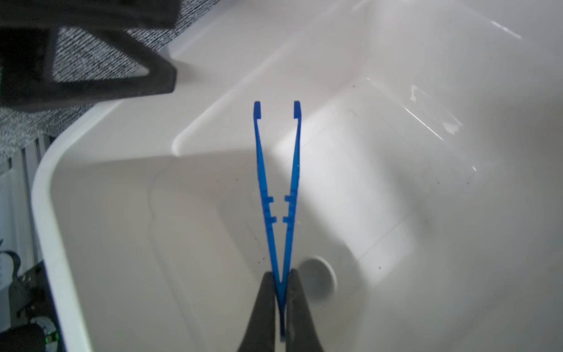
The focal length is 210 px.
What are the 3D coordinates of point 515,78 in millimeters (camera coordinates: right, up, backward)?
(184, 72, -165)

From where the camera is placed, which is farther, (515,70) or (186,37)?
(515,70)

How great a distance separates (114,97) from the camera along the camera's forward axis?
0.371 ft

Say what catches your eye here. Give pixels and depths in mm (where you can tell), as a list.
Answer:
- small round whitish dish [317, 277]: 219 mm
- blue tweezers [263, 180]

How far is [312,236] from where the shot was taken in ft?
0.828

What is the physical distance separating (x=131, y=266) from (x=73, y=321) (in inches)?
1.48

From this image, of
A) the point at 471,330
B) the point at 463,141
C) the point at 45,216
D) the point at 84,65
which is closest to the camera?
the point at 45,216

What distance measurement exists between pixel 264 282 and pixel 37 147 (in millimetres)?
527

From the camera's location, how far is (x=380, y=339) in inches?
8.64

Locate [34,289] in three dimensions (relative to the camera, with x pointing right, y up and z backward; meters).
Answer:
(-0.339, -0.146, -0.284)

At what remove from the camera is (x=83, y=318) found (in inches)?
3.96

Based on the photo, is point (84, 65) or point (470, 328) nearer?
point (470, 328)

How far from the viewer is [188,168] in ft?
0.687

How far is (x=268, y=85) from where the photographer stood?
0.195m

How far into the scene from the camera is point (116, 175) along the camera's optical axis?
154 millimetres

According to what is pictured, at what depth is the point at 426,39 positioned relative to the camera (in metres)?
0.194

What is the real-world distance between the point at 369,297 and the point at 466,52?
23.4cm
